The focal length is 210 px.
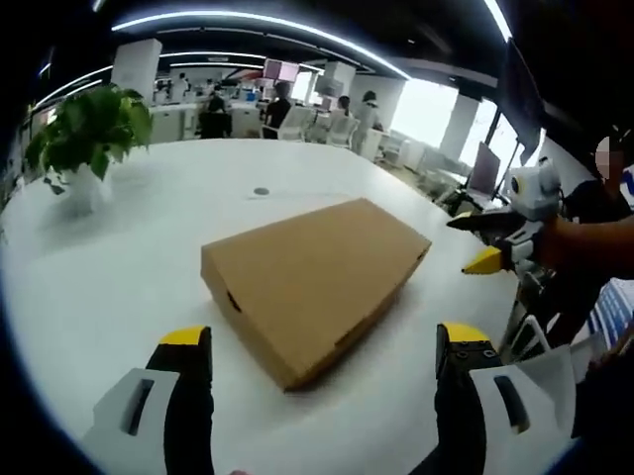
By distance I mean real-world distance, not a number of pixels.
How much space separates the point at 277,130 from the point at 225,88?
166.74 inches

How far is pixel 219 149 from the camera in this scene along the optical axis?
27.62 inches

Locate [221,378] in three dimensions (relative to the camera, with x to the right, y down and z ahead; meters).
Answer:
(-0.109, 0.151, 0.163)

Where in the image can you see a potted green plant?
[84, 129]

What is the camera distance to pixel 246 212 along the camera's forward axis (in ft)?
1.358

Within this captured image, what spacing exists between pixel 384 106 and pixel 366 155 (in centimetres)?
234.5

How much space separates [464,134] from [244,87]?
19.363ft

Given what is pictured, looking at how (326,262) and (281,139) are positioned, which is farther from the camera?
(281,139)

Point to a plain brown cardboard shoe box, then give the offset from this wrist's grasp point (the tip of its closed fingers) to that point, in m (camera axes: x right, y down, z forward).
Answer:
(315, 278), offset (-0.006, -0.010, 0.072)

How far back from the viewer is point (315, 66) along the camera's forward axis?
5.253 meters

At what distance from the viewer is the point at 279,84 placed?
207.4 centimetres

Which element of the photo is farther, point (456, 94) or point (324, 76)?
point (456, 94)

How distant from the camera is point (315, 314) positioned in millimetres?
164

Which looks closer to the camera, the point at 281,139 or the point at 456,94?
the point at 281,139

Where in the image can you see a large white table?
(129, 287)

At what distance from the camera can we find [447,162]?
401.4 cm

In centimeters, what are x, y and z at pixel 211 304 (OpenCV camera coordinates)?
(-14.6, 8.8, 23.2)

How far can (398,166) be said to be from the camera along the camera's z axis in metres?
4.548

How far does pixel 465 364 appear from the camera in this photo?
0.201 ft

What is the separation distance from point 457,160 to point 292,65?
3998mm
